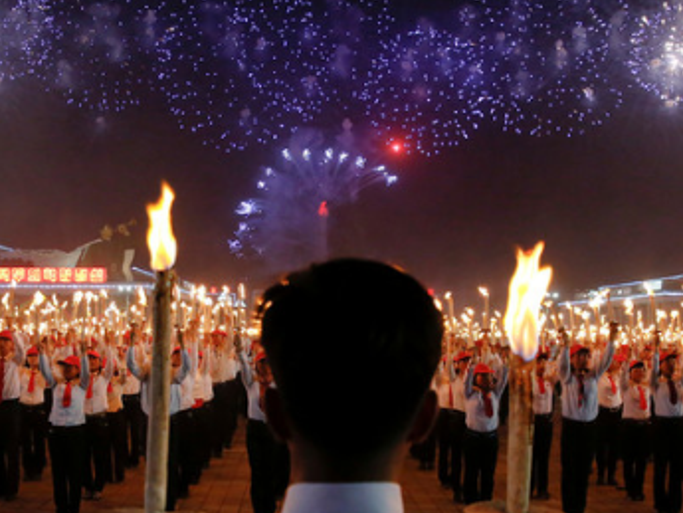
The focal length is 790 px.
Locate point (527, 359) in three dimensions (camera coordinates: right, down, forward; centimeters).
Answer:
(52, 29, 221)

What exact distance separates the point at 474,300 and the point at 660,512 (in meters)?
46.0

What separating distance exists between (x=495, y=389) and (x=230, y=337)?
7.30m

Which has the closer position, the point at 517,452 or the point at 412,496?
the point at 517,452

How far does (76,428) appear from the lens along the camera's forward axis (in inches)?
355

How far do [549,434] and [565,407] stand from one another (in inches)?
78.7

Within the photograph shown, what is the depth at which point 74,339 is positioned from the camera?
1337 cm

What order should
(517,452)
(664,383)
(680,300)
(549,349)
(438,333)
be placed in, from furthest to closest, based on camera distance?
(680,300) → (549,349) → (664,383) → (517,452) → (438,333)

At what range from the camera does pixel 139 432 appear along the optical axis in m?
12.5

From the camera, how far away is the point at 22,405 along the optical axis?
11380 mm

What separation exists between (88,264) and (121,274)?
24.7 ft

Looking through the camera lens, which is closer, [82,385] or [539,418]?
[82,385]

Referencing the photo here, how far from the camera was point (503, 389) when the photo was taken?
39.5ft

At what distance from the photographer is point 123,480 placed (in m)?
11.8

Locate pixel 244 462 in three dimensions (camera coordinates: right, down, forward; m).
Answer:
(-1.72, 3.66, 13.89)

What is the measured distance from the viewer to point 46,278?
186ft

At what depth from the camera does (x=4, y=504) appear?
9.79 m

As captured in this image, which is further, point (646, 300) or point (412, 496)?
point (646, 300)

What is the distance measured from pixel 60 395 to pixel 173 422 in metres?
2.01

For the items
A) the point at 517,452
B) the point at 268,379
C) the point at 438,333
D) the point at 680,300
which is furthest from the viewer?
the point at 680,300

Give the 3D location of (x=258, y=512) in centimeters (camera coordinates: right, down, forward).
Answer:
(-96, 295, 900)

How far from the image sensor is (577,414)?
9.84 m

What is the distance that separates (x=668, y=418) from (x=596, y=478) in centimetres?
304
